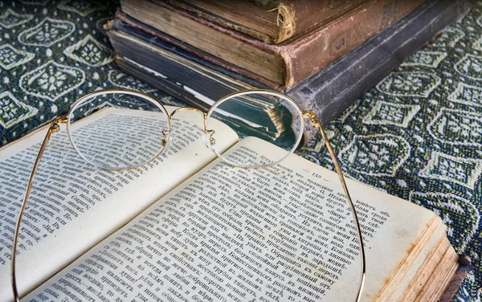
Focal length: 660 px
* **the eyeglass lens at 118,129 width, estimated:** 0.052 m
